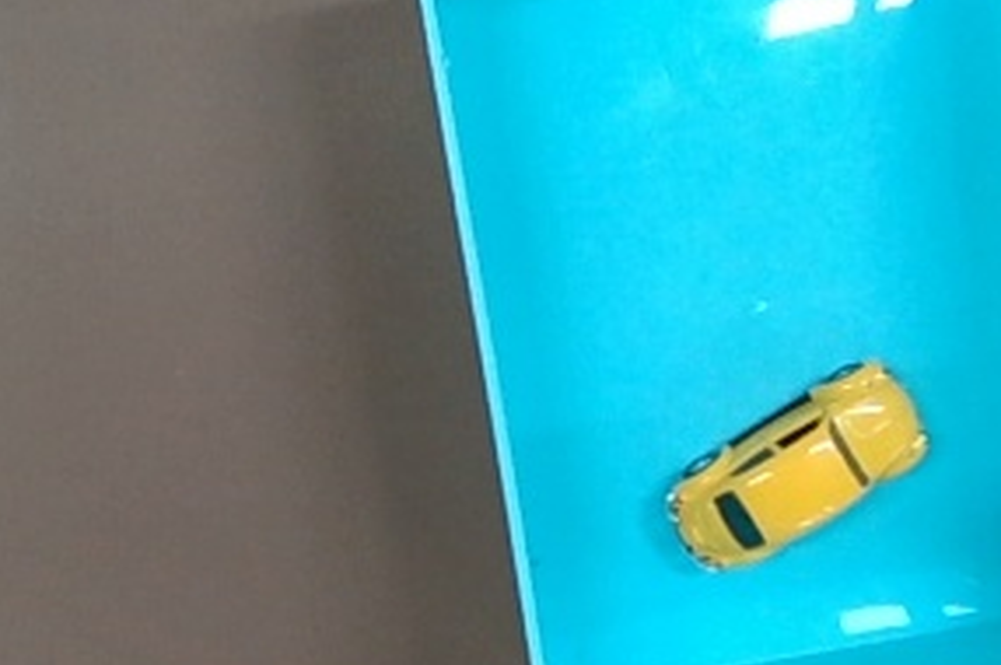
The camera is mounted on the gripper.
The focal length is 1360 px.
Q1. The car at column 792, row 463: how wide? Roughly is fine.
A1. ~5cm

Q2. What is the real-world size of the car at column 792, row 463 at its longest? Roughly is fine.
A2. ~11cm

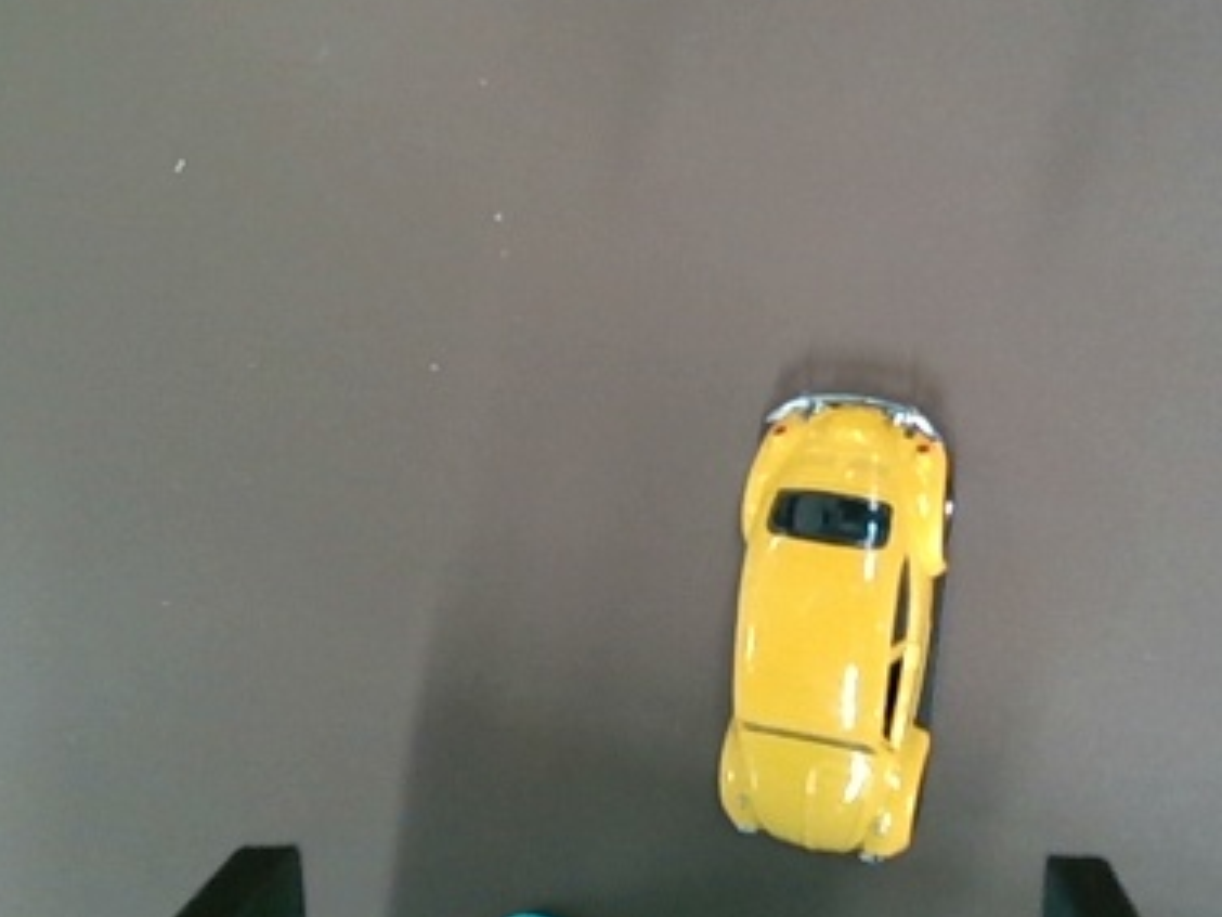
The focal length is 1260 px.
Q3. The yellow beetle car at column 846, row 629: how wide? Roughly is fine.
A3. ~5cm

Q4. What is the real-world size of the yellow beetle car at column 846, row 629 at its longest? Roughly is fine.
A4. ~10cm

